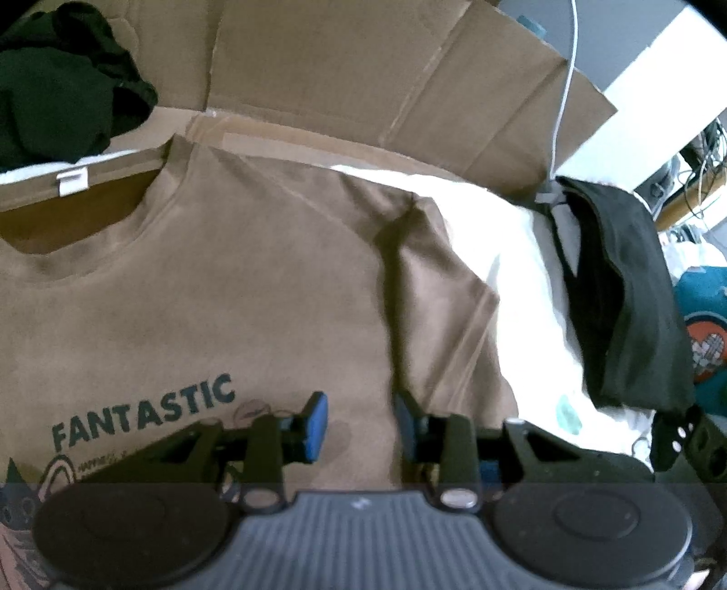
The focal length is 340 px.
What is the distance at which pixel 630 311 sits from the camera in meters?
0.27

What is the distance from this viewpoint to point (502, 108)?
0.978 ft

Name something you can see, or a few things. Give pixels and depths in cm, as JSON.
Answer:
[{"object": "cardboard sheet", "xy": [364, 77], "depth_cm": 27.6}, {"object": "brown cotton T-shirt", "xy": [236, 291], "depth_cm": 19.6}]

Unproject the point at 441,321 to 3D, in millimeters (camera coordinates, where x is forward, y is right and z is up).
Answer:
(251, 61, -1)

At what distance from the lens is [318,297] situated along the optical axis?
21.8 cm

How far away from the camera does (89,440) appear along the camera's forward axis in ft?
0.41

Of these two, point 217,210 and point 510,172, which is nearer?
point 217,210

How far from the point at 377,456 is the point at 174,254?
0.18 metres

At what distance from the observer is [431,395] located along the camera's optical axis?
0.714 feet

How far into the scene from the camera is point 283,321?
200 mm

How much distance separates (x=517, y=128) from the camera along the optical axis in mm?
320

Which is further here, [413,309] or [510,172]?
[510,172]

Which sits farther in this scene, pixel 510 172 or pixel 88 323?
pixel 510 172

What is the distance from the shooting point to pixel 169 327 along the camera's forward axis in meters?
0.17

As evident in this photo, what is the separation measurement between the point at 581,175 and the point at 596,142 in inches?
2.50

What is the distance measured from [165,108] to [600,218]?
512 millimetres

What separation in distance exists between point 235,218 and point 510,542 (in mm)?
230

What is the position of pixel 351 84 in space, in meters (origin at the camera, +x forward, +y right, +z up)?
(0.282, -0.010, 0.241)
